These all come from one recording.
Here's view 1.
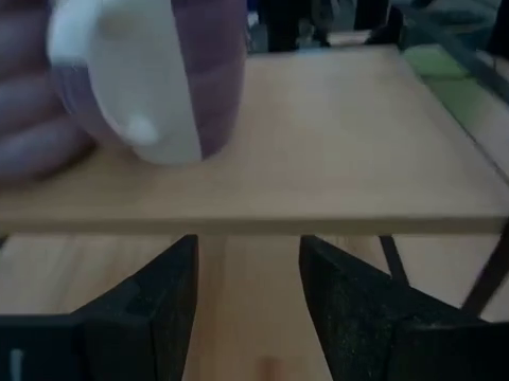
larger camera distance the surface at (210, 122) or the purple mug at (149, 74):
The surface at (210, 122).
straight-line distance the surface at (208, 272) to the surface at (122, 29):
22.1 centimeters.
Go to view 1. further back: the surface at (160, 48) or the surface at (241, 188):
The surface at (241, 188).
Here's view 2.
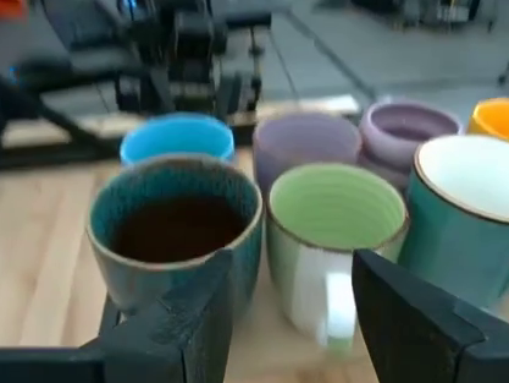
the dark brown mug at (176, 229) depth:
28.9 centimeters.
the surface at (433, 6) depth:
417.2 centimeters.
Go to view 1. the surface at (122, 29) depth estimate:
11.9 centimeters.
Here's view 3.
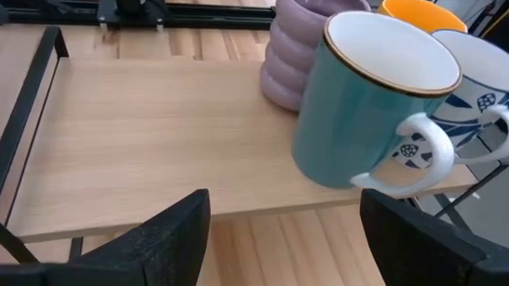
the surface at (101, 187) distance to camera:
23.4 centimeters.
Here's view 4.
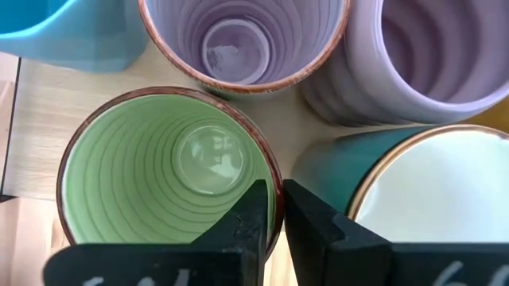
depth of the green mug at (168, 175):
15.4 centimeters.
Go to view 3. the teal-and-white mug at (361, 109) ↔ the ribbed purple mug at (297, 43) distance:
10.1 centimeters.
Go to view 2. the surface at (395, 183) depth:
32.2 centimeters.
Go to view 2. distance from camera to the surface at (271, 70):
336.1 centimeters.
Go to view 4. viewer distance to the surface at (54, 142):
20.0 centimeters.
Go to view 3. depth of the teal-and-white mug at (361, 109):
19.3 centimeters.
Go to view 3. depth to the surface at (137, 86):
31.0 centimeters.
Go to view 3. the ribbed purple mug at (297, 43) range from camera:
26.4 centimeters.
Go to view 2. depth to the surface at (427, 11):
418.4 centimeters.
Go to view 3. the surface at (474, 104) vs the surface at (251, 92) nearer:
The surface at (474, 104).
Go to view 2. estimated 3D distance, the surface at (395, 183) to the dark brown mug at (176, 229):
17.9 centimeters.
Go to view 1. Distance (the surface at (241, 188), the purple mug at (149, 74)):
6.4 centimeters.
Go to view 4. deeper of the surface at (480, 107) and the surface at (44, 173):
The surface at (44, 173).
